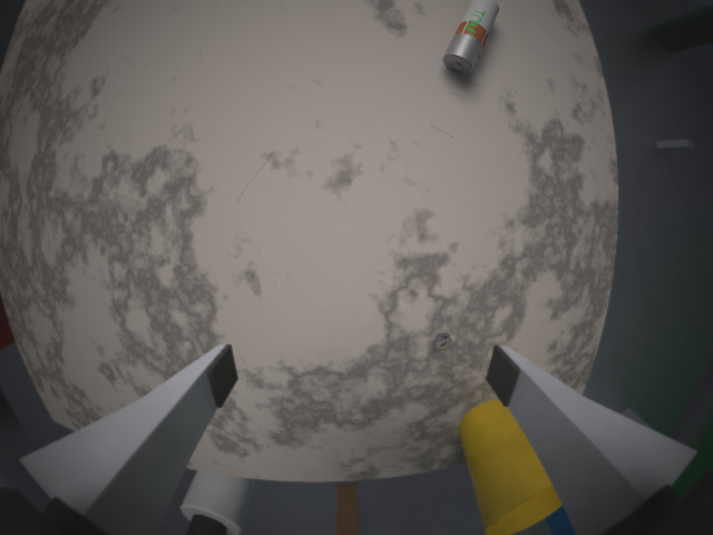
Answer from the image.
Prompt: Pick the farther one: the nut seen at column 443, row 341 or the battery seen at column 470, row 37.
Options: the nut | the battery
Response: the nut

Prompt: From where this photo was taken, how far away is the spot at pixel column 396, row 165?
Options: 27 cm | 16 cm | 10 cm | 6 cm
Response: 16 cm

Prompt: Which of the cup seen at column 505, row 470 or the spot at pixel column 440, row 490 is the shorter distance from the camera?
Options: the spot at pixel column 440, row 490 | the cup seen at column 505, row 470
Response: the cup seen at column 505, row 470

